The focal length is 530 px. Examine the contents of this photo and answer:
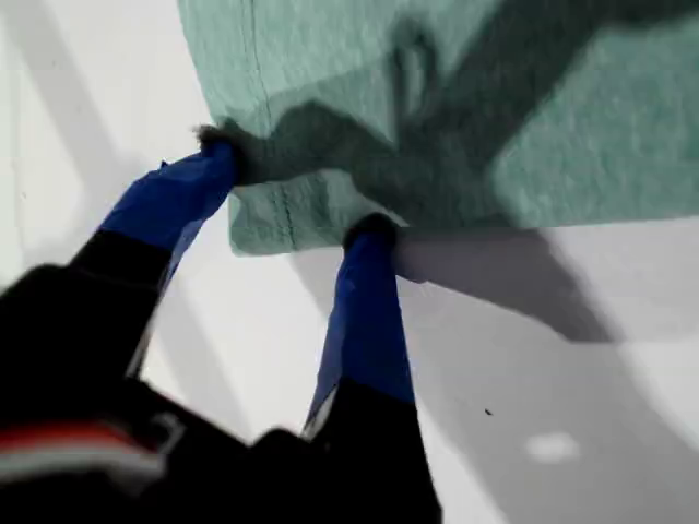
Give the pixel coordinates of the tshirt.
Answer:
[492,109]

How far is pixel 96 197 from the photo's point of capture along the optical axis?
0.219 m

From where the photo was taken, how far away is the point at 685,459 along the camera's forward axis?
115 mm
